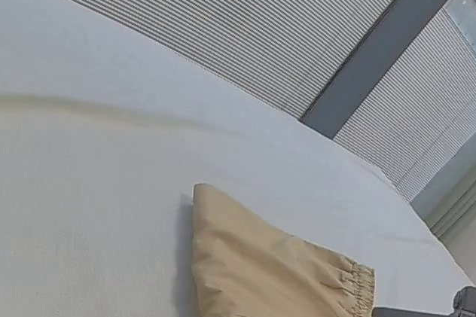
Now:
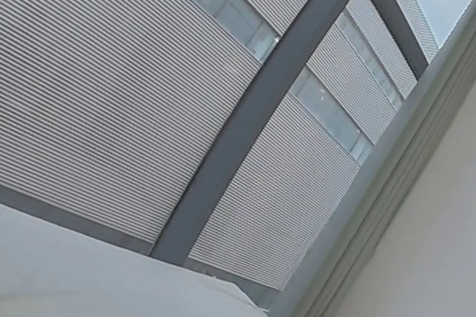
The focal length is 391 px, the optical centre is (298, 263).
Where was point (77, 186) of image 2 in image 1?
[236, 38]
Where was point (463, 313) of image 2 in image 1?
out of view
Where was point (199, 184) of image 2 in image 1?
[364, 56]
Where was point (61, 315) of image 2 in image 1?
[236, 154]
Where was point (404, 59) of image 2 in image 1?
out of view
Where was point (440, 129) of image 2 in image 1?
out of view
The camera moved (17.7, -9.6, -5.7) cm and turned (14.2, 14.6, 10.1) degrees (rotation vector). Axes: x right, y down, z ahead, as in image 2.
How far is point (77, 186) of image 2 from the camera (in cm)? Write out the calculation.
In image 1: (236, 38)
Lens distortion: too large to triangulate
Depth ≈ 128.6 cm
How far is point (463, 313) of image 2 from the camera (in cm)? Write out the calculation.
In image 1: out of view, so can't triangulate
Depth ≈ 200.4 cm
